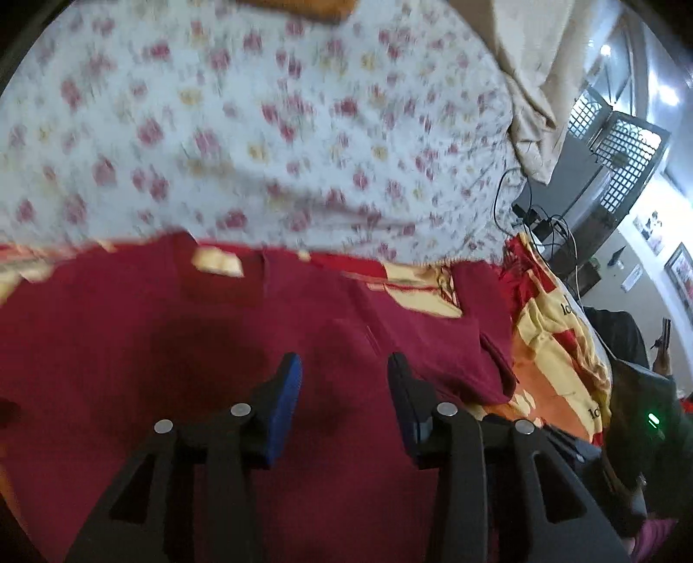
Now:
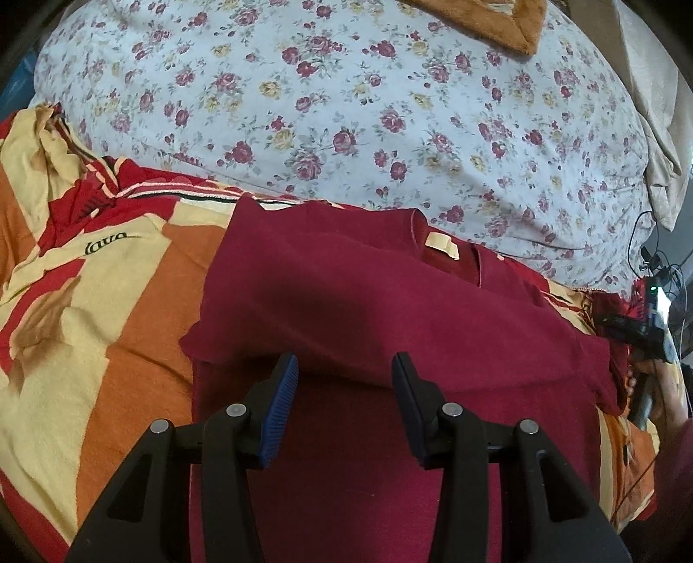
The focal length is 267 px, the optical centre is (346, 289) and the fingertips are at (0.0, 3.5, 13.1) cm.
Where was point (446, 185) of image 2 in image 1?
[217, 189]
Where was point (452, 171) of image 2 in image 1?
[220, 171]
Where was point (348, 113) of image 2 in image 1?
[106, 138]
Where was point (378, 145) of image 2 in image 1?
[135, 165]
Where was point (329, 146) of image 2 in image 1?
[90, 181]
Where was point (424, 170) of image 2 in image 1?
[189, 179]
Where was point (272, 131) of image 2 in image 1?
[45, 181]
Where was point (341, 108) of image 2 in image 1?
[100, 134]
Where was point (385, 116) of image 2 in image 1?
[142, 128]
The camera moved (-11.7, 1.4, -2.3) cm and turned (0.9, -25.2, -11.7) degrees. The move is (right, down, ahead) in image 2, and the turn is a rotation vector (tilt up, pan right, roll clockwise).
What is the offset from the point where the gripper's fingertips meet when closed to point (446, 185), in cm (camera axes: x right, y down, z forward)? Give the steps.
Match in image 1: (217, 189)
Lens distortion: too large to triangulate
Depth by eye ~ 28.5 cm
Right of the camera ~ 11.9 cm
Down from the camera ~ -12.4 cm
Offset = (right, down, depth) - fingertips = (11.9, -12.4, 28.5) - (0.0, 3.5, 13.1) = (11.9, -15.9, 15.4) cm
Would the fingertips close on that exact spot? no
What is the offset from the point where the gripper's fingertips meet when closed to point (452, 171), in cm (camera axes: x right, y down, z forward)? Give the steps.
Match in image 1: (220, 171)
Lens distortion: too large to triangulate
Depth by eye ~ 27.5 cm
Right of the camera ~ 12.5 cm
Down from the camera ~ -13.9 cm
Offset = (right, down, depth) - fingertips = (12.5, -13.9, 27.5) - (0.0, 3.5, 13.1) = (12.5, -17.4, 14.4) cm
Would the fingertips close on that exact spot? no
